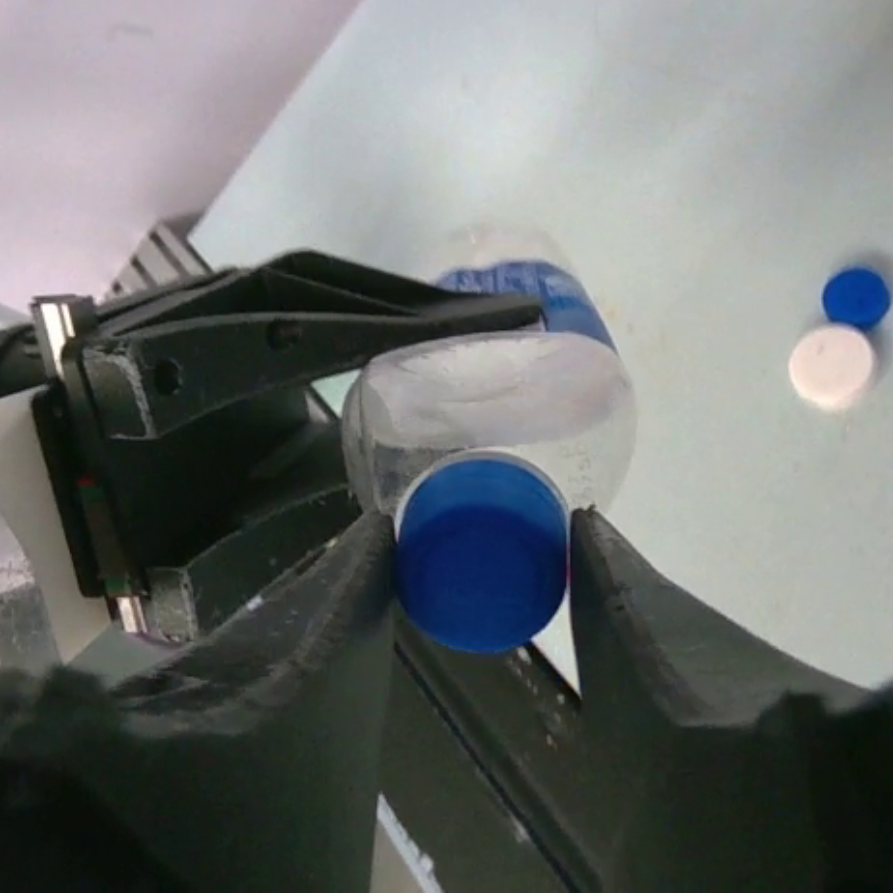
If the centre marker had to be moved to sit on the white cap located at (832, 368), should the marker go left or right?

Right

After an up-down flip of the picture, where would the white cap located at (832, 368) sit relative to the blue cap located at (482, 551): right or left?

Right

